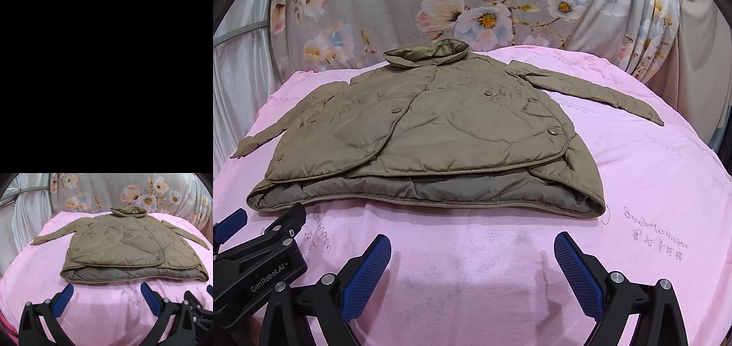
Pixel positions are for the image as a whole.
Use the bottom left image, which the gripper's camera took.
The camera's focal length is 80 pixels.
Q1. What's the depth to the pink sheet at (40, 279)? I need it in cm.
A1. 16.5

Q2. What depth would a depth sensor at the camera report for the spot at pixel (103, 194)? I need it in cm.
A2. 54.2

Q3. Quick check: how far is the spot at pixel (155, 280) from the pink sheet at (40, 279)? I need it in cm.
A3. 28.6

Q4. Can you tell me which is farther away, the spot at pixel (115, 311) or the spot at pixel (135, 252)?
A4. spot at pixel (135, 252)

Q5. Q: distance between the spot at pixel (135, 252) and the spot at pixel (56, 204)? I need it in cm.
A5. 86.8

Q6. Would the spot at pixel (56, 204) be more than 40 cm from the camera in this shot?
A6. yep

